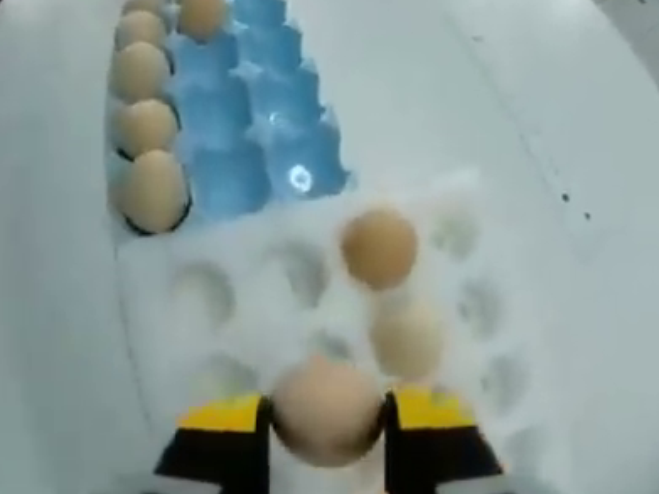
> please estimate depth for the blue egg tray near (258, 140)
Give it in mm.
It's 200 millimetres away.
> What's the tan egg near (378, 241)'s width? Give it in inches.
1.6 inches wide.
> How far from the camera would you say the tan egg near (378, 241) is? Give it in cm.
The camera is 17.9 centimetres from the tan egg near (378, 241).
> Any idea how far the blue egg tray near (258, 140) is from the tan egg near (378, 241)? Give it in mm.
90 millimetres or so.
